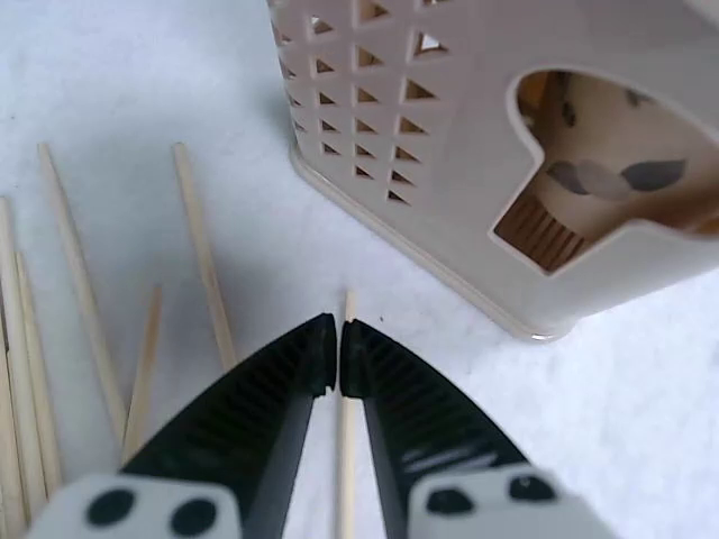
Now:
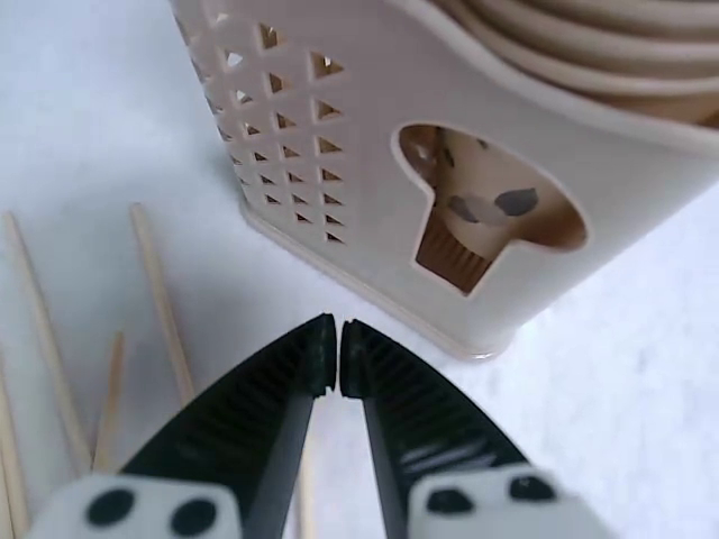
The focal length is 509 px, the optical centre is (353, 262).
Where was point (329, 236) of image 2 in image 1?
[392, 195]
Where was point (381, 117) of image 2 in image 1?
[503, 58]
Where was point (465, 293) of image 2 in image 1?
[547, 272]
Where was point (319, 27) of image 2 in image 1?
out of view
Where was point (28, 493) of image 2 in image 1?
[59, 442]
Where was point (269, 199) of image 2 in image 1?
[326, 148]
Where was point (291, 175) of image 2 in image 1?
[360, 123]
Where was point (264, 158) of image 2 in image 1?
[331, 102]
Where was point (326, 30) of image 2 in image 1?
out of view
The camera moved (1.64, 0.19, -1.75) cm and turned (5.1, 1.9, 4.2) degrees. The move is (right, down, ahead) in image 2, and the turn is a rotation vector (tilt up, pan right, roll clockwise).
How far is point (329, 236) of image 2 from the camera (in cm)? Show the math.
In image 1: (392, 195)
Lens distortion: small
With the camera's turn undone = (392, 195) rotated by (-5.1, -1.9, -4.2) degrees = (372, 239)
Disparity in x = 372 − 329 = 43 px
Pixels from centre = 372 − 353 = 19 px
Depth = (focal length × move right − pixels from centre × move ahead) ÷ disparity = (509 × 1.64 − 19 × (-1.75)) ÷ 43 = (834.76 − (-33.25)) ÷ 43 = 868.01 ÷ 43 = 20.2 cm
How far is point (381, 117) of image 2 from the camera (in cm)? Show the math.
In image 1: (503, 58)
Lens distortion: small
With the camera's turn undone = (503, 58) rotated by (-5.1, -1.9, -4.2) degrees = (467, 101)
Disparity in x = 467 − 381 = 86 px
Pixels from centre = 467 − 353 = 114 px
Depth = (focal length × move right − pixels from centre × move ahead) ÷ disparity = (509 × 1.64 − 114 × (-1.75)) ÷ 86 = (834.76 − (-199.5)) ÷ 86 = 1034.26 ÷ 86 = 12.0 cm
